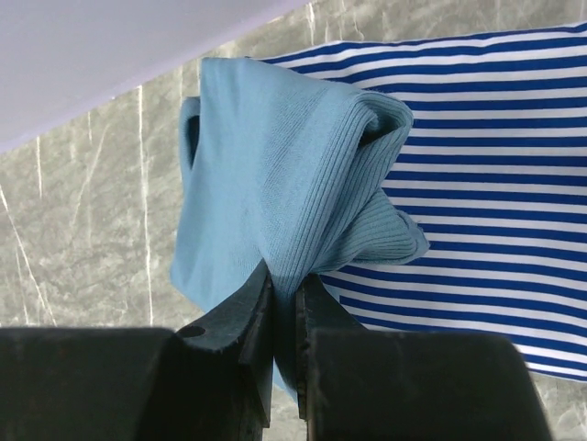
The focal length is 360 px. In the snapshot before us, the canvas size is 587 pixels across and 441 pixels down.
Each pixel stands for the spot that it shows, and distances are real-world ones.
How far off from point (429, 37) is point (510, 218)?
117 millimetres

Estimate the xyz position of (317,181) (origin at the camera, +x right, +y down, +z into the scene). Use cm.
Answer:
(0.6, -1.2, 12.0)

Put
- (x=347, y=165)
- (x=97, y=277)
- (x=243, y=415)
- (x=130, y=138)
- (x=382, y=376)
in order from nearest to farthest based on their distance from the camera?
(x=382, y=376) < (x=243, y=415) < (x=347, y=165) < (x=130, y=138) < (x=97, y=277)

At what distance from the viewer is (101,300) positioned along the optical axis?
0.361 metres

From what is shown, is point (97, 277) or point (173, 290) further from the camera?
point (97, 277)

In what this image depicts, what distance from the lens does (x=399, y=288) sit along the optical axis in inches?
9.29

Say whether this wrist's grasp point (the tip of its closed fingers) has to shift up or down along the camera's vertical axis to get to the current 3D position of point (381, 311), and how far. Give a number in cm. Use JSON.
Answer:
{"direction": "down", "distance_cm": 4.4}

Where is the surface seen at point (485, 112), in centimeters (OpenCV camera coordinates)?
(10.6, -6.1, 20.5)

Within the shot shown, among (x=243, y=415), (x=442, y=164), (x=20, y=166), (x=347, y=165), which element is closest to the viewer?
(x=243, y=415)

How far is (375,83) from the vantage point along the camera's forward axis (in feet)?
0.734

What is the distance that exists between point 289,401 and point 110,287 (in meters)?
0.348

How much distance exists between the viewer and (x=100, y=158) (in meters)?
0.335

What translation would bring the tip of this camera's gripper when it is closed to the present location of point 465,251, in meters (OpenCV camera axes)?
(0.105, 0.001, 0.069)

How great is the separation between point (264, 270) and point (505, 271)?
6.32 inches

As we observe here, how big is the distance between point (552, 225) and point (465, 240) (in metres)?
0.046

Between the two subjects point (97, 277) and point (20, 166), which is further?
point (20, 166)

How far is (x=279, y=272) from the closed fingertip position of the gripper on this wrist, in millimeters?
32

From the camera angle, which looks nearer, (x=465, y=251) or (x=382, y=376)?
(x=382, y=376)

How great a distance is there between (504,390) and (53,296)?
46.7cm

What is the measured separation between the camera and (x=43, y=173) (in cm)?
36.9

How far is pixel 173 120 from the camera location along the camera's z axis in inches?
11.63

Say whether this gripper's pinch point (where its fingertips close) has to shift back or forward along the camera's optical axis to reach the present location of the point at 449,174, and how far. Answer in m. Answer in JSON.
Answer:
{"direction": "forward", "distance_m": 0.067}

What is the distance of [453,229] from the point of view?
0.719ft

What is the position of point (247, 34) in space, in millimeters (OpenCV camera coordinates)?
(-39, -134, 260)

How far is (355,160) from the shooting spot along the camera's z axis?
129 mm

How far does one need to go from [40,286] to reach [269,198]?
39.3cm

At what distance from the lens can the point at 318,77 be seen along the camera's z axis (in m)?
0.238
